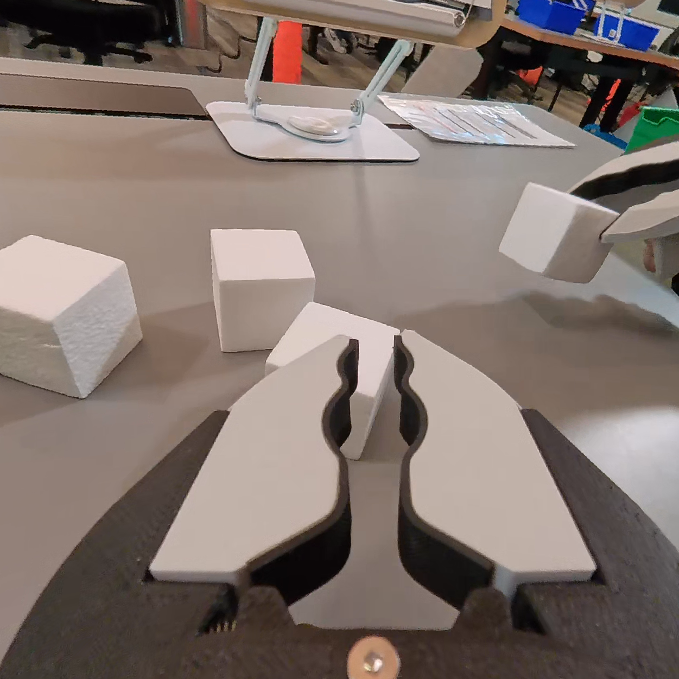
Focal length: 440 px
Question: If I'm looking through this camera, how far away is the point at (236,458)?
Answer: Around 8.3 cm.

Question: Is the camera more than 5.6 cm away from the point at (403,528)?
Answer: Yes

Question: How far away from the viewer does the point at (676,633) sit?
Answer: I'd estimate 5.0 cm.

